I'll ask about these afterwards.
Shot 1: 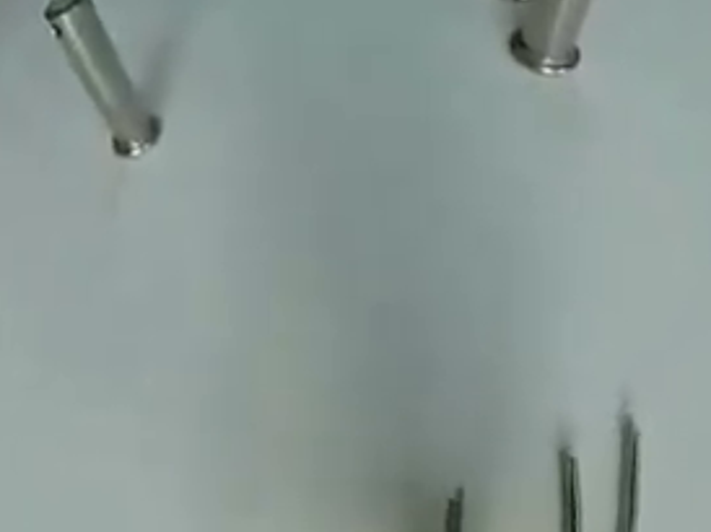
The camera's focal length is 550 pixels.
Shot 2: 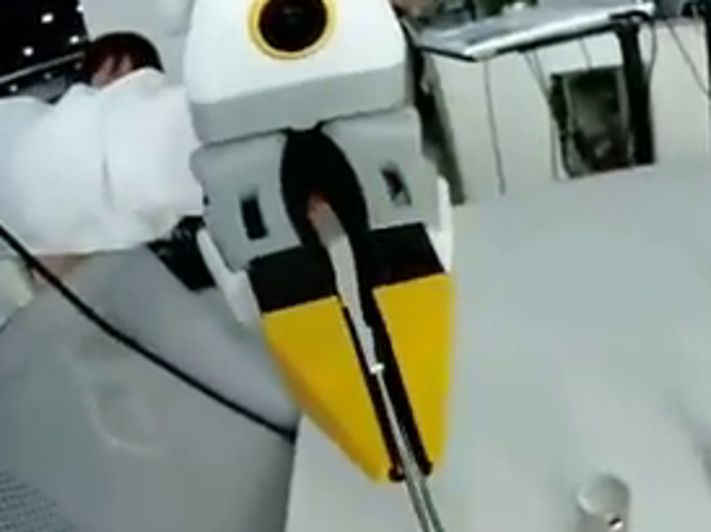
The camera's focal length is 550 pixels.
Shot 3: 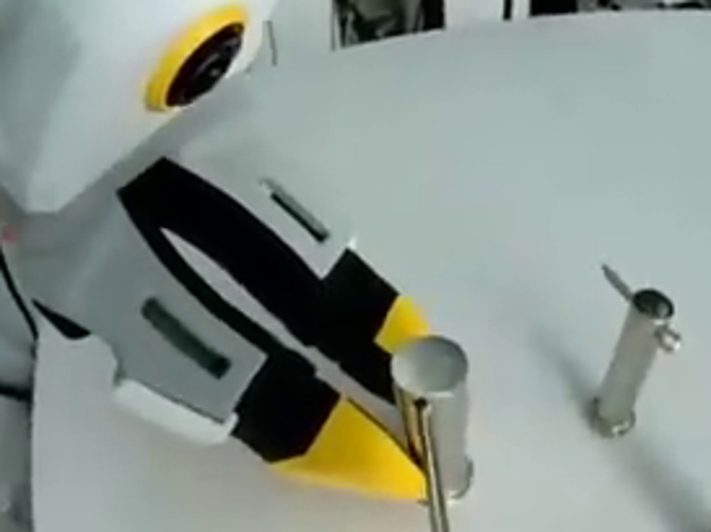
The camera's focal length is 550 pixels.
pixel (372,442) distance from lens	0.139 m
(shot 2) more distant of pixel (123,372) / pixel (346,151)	pixel (123,372)
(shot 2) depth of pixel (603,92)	2.460 m
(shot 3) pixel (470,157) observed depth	0.329 m
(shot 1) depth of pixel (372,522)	0.122 m
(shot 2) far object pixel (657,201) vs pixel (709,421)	pixel (657,201)
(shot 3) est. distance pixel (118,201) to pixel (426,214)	0.186 m
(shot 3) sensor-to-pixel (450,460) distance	0.149 m
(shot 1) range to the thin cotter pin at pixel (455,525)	0.120 m
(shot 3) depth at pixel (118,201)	0.133 m
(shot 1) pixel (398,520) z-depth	0.121 m
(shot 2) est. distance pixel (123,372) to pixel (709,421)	0.327 m
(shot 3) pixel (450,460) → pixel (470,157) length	0.222 m
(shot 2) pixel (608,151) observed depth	2.581 m
